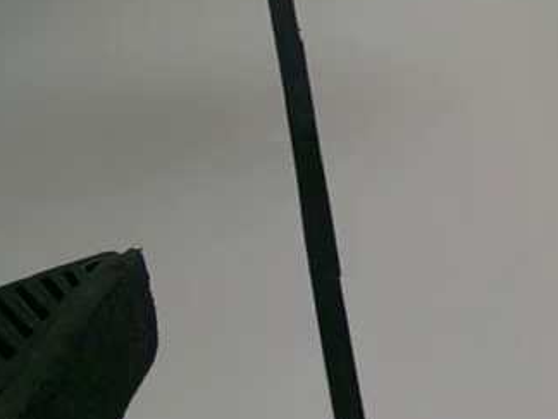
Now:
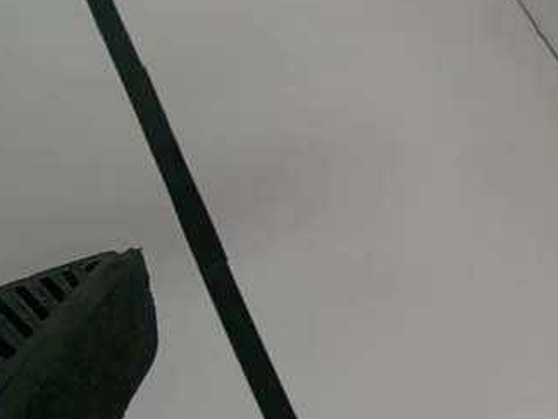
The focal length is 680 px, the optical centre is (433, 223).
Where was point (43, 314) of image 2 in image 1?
on the gripper
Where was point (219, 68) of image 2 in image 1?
[376, 64]
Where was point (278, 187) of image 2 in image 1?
[406, 204]
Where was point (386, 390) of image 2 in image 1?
out of view
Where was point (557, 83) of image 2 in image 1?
out of view
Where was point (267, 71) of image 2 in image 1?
[423, 80]
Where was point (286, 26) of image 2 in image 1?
[452, 37]
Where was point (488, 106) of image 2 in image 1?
out of view
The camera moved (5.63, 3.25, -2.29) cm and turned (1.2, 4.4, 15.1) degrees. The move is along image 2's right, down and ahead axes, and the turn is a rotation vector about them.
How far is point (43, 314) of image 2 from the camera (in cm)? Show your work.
Match in image 1: it moves with the camera, so can't triangulate
Depth ≈ 9.4 cm
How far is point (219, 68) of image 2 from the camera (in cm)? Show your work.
Match in image 1: (376, 64)
Lens distortion: small
With the camera's turn undone = (376, 64) rotated by (-1.2, -4.4, -15.1) degrees = (286, 104)
Disparity in x = 286 − 219 = 67 px
Pixels from centre = 286 − 433 = -147 px
Depth = (focal length × move right − pixels from centre × move ahead) / disparity = (680 × 5.63 − (-147) × (-2.29)) / 67 = (3828.4 − 336.63) / 67 = 3491.77 / 67 = 52.1 cm
